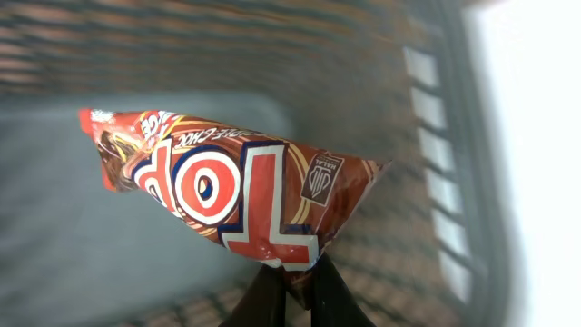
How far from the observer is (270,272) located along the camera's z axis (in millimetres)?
78

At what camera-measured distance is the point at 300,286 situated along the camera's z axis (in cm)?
7.6

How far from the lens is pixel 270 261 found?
79mm
